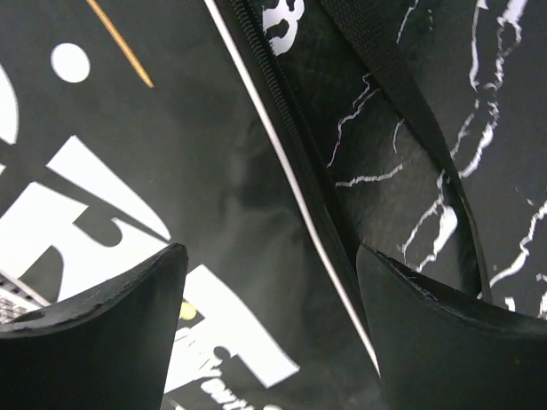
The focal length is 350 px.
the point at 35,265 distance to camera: 0.201 m
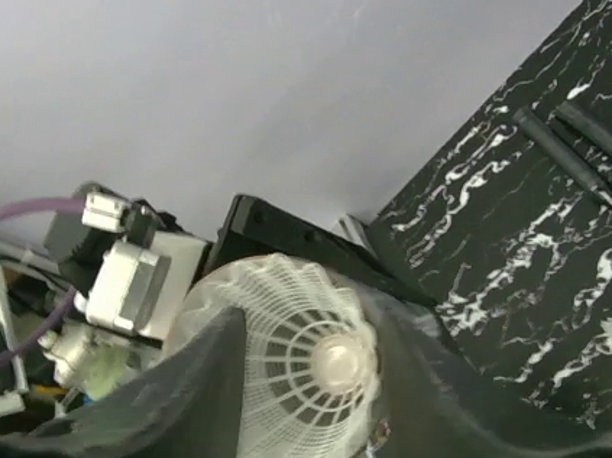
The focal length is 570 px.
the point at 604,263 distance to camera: 0.564 m
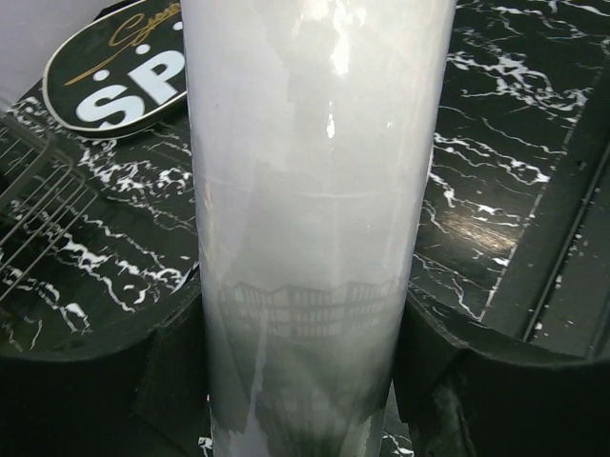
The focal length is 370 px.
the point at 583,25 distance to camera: 0.453 m
